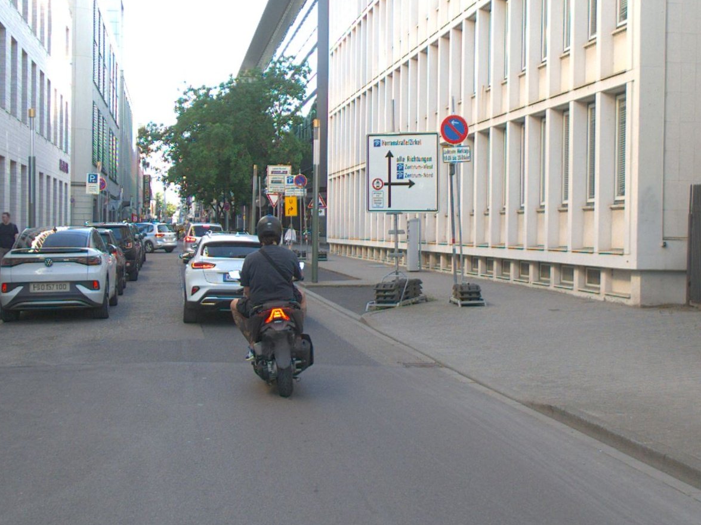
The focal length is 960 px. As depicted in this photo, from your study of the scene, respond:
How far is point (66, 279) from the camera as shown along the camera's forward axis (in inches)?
638

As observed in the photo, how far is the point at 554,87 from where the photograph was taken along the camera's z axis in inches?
842

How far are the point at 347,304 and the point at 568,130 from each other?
6.06 meters

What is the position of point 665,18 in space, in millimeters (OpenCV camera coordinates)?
(5637, -4173, 17297)

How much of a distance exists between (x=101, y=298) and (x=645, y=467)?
11.6m

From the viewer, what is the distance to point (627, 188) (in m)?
17.7

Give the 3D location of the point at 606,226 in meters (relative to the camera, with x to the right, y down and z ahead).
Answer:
(4.99, -0.68, 18.91)

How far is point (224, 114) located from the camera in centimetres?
6816

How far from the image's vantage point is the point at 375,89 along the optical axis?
40.5m

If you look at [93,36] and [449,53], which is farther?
[93,36]

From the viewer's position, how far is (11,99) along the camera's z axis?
3285 cm

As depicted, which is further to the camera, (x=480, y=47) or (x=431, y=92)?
(x=431, y=92)

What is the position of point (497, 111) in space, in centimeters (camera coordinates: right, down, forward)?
(386, -377, 2520)

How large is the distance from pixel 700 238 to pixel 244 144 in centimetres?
5159

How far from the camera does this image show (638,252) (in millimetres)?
17394

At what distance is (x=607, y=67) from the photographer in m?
18.8

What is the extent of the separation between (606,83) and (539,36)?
14.5ft

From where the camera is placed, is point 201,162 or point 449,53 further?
point 201,162

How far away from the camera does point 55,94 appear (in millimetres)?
45735

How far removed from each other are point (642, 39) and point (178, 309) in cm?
995

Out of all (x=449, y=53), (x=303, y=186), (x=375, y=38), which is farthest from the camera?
(x=303, y=186)

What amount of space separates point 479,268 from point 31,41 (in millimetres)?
20640

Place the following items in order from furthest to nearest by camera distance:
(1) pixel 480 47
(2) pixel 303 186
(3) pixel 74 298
(2) pixel 303 186, (1) pixel 480 47, (3) pixel 74 298
